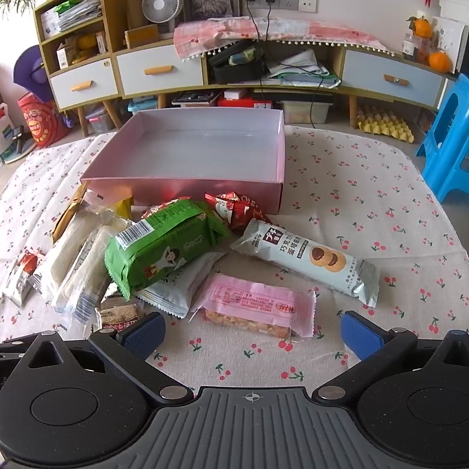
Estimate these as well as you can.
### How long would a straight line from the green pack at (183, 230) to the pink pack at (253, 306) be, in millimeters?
roughly 85 mm

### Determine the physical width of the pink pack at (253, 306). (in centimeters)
roughly 4.0 cm

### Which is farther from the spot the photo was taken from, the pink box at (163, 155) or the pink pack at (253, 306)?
the pink box

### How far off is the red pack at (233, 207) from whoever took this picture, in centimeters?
roughly 25.5 cm

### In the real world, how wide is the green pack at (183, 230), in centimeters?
roughly 5.2 cm

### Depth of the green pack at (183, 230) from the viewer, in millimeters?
roughly 221 mm

